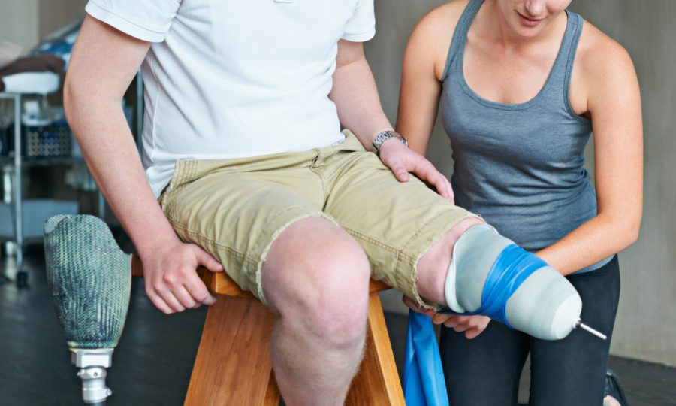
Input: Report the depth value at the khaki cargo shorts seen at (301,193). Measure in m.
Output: 1.93
